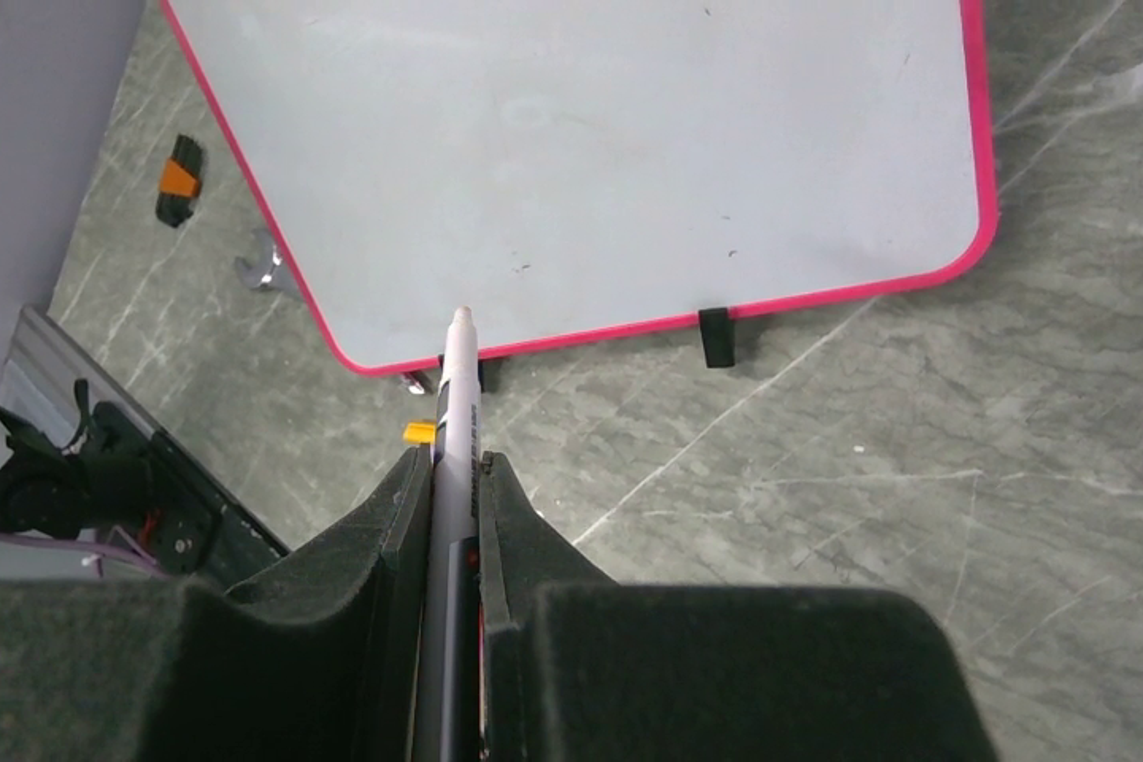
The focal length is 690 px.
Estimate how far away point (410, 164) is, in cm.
34.2
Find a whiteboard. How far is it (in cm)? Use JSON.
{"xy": [591, 167], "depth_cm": 31.4}
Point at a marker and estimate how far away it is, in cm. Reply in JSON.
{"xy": [445, 686], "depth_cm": 9.8}
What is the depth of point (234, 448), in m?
0.548
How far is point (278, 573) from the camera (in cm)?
8.1
